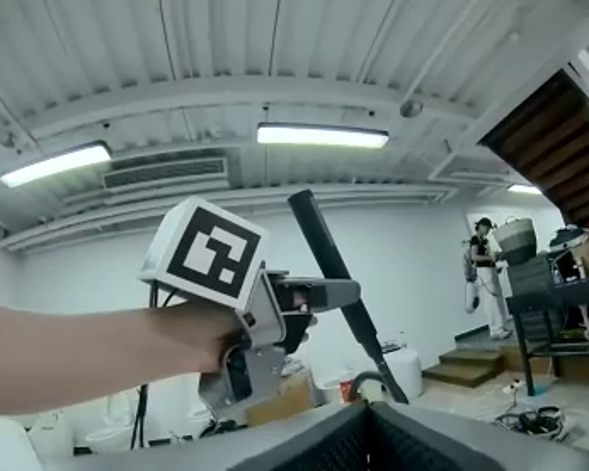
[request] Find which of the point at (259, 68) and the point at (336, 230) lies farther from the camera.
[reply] the point at (336, 230)
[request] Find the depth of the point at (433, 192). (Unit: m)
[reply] approx. 4.31 m
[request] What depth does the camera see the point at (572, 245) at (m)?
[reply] approx. 2.27 m
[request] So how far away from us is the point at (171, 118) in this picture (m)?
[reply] approx. 2.83 m
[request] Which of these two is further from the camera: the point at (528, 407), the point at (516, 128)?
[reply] the point at (516, 128)
